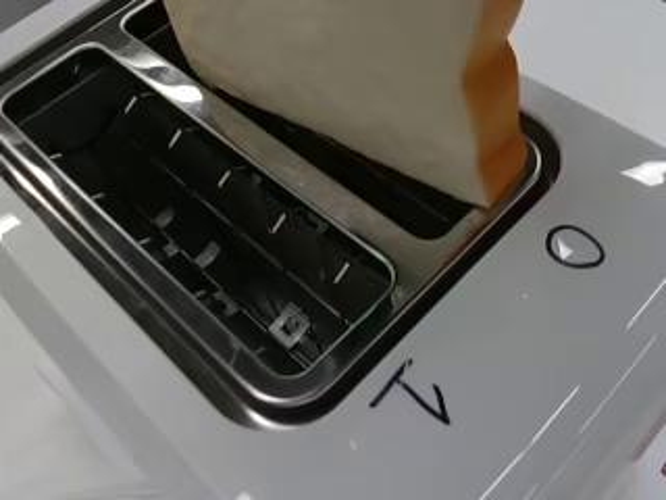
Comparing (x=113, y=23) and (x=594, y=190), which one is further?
(x=113, y=23)

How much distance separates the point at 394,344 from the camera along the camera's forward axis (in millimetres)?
141

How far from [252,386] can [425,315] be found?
0.042m

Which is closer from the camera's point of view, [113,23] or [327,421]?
[327,421]

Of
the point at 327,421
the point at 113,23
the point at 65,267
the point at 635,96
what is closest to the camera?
the point at 327,421

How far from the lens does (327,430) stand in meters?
0.132

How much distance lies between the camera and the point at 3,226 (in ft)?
0.570

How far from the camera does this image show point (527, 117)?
170mm

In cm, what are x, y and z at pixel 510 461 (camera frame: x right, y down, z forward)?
(3.4, 4.2, 12.5)

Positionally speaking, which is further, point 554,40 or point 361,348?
point 554,40

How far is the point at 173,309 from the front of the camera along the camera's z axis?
15.1 centimetres

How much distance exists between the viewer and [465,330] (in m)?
0.140

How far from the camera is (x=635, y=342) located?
0.446 feet

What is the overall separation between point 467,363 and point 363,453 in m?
0.029

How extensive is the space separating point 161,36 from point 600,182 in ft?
0.492

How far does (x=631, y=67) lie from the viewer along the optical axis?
0.430 meters

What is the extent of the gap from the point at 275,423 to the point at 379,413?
22 mm

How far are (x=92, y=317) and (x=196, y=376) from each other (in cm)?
3.3

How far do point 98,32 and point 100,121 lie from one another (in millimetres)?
30

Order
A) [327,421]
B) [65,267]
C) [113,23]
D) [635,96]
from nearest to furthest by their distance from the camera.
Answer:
1. [327,421]
2. [65,267]
3. [113,23]
4. [635,96]

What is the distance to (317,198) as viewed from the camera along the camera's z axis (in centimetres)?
16.6

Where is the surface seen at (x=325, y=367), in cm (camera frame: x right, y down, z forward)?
(-0.2, 2.6, 13.9)

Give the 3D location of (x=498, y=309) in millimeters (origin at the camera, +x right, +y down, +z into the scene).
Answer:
(36, 13, 142)
